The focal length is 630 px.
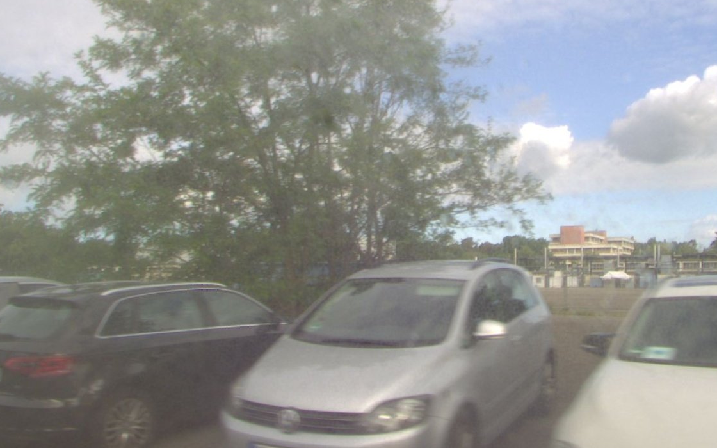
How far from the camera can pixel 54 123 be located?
1110 cm

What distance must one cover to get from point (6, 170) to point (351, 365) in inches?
314

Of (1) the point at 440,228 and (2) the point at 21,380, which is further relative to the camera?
(1) the point at 440,228

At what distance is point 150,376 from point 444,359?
263cm

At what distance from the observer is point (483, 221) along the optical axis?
14.9 m

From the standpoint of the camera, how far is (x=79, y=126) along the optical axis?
1175 centimetres

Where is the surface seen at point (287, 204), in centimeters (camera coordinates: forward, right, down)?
(1394, -153, -39)

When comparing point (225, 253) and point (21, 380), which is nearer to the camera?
point (21, 380)

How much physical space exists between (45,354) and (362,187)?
661 centimetres

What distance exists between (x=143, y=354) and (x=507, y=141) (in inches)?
551

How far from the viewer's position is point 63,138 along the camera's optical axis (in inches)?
453

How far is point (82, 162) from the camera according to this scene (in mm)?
10369

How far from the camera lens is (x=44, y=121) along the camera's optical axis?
1177 centimetres

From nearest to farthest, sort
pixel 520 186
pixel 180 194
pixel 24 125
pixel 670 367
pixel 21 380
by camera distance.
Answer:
pixel 670 367 < pixel 21 380 < pixel 24 125 < pixel 180 194 < pixel 520 186

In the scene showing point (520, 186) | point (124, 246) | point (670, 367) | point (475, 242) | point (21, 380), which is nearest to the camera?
point (670, 367)

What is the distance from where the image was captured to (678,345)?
465cm

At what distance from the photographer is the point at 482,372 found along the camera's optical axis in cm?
434

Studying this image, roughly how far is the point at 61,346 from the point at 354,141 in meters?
6.63

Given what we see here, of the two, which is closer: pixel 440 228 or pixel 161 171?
pixel 161 171

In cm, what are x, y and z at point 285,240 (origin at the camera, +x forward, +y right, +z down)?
(1160, -132, 30)

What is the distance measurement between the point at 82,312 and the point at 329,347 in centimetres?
215

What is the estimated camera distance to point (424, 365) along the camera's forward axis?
4058 mm

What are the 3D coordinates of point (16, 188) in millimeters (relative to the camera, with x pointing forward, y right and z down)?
(10056, -5222, -506)
